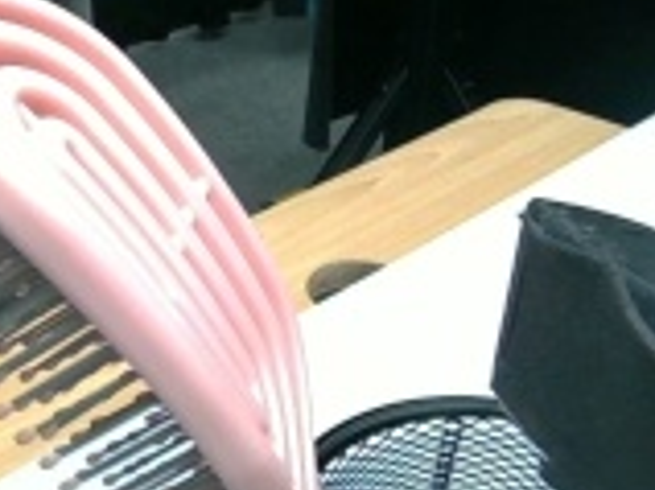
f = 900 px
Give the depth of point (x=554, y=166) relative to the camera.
I'd say 564 mm.

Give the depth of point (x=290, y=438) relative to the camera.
I'd say 159 mm.

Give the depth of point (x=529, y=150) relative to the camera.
I'd say 582 mm.

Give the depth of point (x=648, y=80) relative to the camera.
I'd say 1315 mm.

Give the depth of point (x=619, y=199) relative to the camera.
I'd say 496 mm.

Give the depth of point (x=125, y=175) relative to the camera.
I'd say 142 mm.

